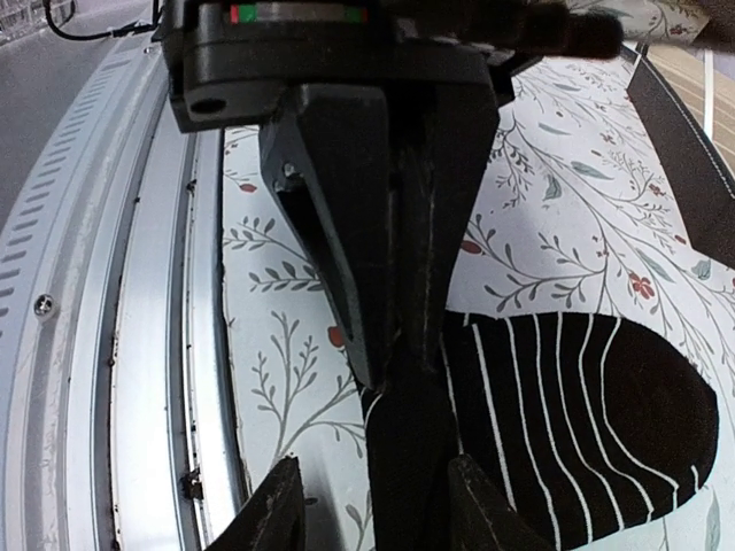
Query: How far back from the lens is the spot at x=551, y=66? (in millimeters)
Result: 334 millimeters
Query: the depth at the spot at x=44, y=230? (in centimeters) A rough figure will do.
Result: 15 centimeters
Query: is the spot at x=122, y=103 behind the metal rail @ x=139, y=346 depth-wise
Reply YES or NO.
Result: YES
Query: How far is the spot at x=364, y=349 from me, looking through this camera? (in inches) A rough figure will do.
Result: 4 inches
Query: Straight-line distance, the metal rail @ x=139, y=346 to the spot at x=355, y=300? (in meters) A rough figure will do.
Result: 0.09 meters
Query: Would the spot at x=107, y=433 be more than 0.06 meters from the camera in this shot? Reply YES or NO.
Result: YES
